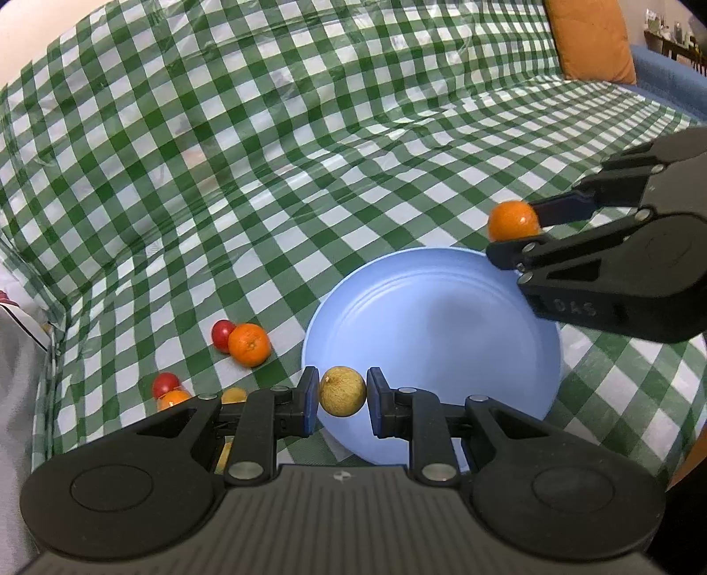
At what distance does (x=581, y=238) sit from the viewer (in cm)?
10.9

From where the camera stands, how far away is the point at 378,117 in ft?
1.835

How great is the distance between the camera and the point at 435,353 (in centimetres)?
25.1

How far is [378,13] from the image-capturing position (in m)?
0.443

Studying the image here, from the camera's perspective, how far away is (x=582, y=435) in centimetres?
17.6

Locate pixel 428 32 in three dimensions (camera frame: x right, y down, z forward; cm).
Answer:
(17.1, -53.2, 49.4)

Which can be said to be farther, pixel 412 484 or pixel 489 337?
pixel 489 337

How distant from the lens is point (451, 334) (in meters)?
0.258

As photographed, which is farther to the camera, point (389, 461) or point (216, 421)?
point (389, 461)

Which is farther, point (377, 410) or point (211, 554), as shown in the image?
point (377, 410)

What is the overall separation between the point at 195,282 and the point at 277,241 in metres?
0.114

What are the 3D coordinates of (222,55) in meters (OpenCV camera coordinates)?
(-0.192, -0.376, 0.388)

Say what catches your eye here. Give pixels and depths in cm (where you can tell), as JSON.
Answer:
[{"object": "blue plate", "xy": [433, 319], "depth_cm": 27.2}, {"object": "small yellow-tan round fruit", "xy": [342, 391], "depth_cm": 14.2}, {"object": "orange cushion", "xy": [592, 40]}, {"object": "mandarin", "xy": [513, 220], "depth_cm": 17.4}]

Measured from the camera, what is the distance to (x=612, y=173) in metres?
0.123

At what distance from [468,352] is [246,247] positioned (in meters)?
0.288

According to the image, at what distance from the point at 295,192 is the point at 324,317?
248mm

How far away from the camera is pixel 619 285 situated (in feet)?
0.246

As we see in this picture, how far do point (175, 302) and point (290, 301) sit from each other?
15.3 cm
